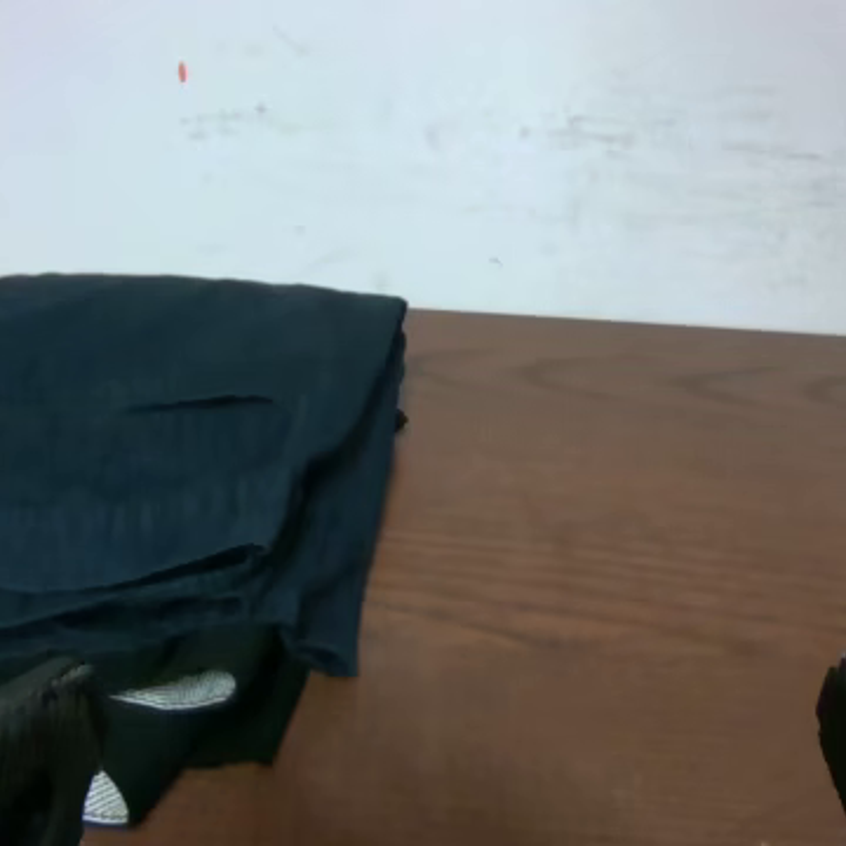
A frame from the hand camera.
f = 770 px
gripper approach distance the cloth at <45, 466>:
19 centimetres
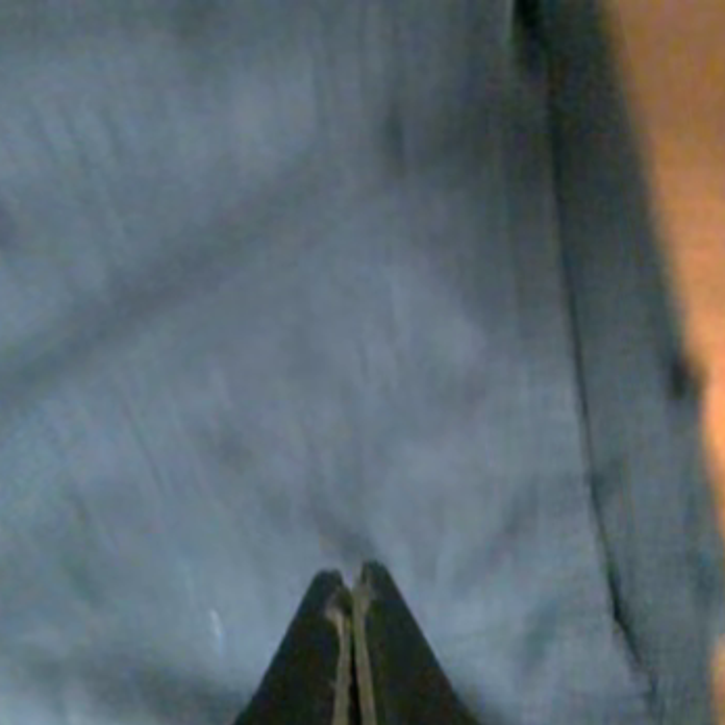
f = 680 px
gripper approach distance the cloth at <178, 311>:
12 centimetres
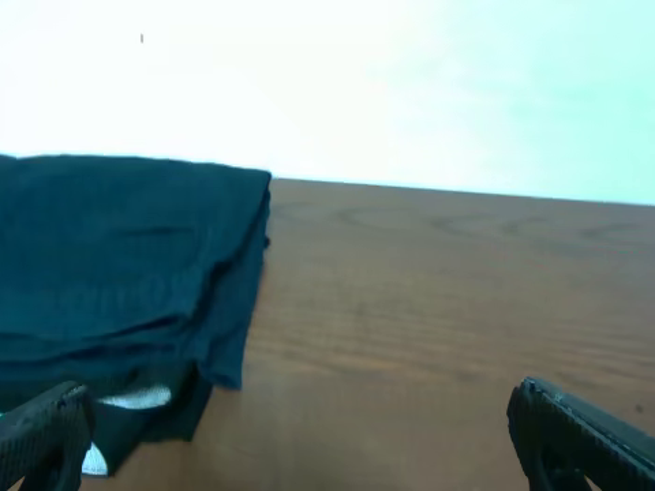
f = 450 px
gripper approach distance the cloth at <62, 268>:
19 centimetres
